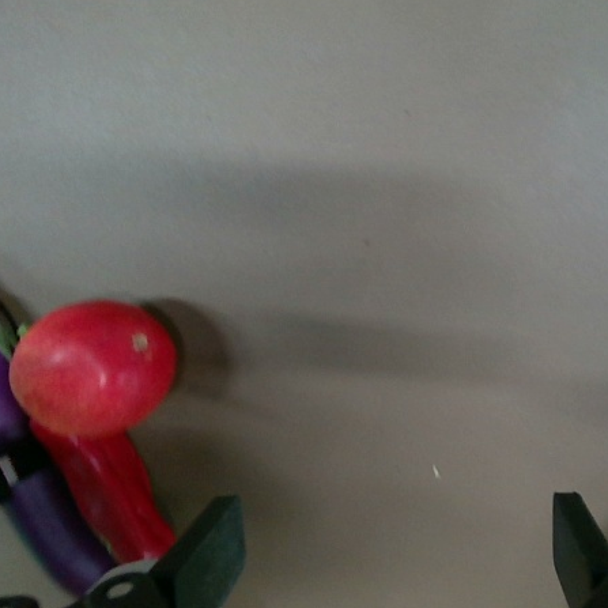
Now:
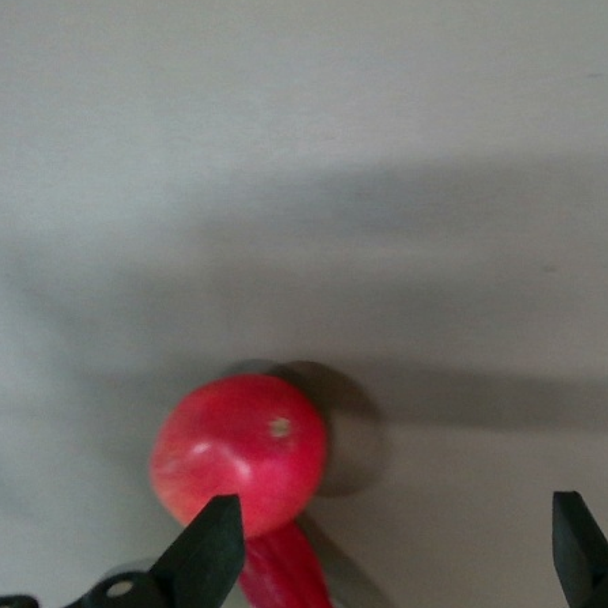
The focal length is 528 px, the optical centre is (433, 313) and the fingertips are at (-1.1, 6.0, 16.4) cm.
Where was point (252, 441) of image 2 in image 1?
[113, 352]
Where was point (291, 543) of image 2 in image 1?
[122, 451]
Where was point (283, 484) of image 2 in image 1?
[136, 391]
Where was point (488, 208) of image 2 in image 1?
[327, 199]
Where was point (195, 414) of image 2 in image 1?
[61, 326]
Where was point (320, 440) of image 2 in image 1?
[171, 361]
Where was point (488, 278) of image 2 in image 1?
[323, 249]
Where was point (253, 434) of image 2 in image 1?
[115, 347]
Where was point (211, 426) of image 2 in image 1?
[77, 337]
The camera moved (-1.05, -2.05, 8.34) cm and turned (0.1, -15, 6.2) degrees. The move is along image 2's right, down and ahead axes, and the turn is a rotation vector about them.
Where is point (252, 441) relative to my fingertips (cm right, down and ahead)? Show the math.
Match in image 1: (113, 352)
Lens distortion: small
Corrected for the turn = (113, 352) rotated by (-0.1, 15, -6.2) degrees = (284, 372)
Shift in y = 372 - 441 = -69 px
Pixels from centre = 372 - 313 = 59 px
Depth = (focal length * move down - pixels from centre * move ahead) / shift = (528 * (-2.05) - 59 * 8.34) / (-69) = (-1082.4 - 492.06) / (-69) = -1574.46 / (-69) = 22.8 cm
Right of the camera = (x - centre x) * depth / focal length = (252 - 433) * 22.8 / 528 = -7.8 cm
Down from the camera = (y - centre y) * depth / focal length = (441 - 313) * 22.8 / 528 = 5.5 cm
Offset = (right, down, depth) - fingertips = (-7.8, 5.5, 22.8) - (-1.1, 6.0, 16.4) = (-6.7, -0.5, 6.4) cm
Would the fingertips close on that exact spot? no
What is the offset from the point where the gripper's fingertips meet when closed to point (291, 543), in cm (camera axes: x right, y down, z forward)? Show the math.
Match in image 1: (122, 451)
Lens distortion: small
Corrected for the turn = (122, 451) rotated by (-0.1, 15, -6.2) degrees = (301, 460)
Shift in y = 460 - 543 = -83 px
Pixels from centre = 460 - 313 = 147 px
Depth = (focal length * move down - pixels from centre * move ahead) / shift = (528 * (-2.05) - 147 * 8.34) / (-83) = (-1082.4 - 1225.98) / (-83) = -2308.38 / (-83) = 27.8 cm
Right of the camera = (x - centre x) * depth / focal length = (291 - 433) * 27.8 / 528 = -7.5 cm
Down from the camera = (y - centre y) * depth / focal length = (543 - 313) * 27.8 / 528 = 12.1 cm
Offset = (right, down, depth) - fingertips = (-7.5, 12.1, 27.8) - (-1.1, 6.0, 16.4) = (-6.4, 6.1, 11.4) cm
Would the fingertips close on that exact spot? no
